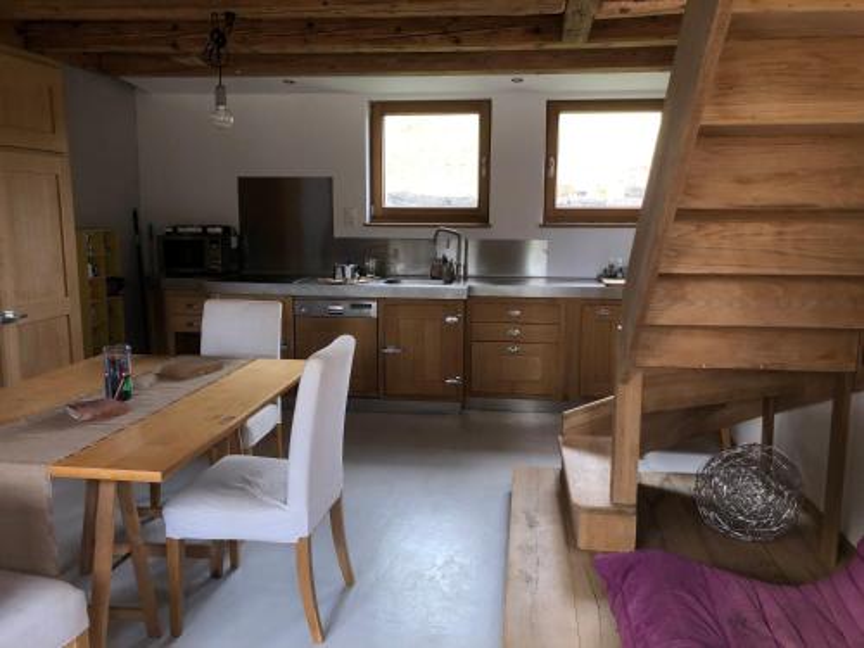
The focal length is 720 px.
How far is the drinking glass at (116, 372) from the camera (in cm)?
240.0
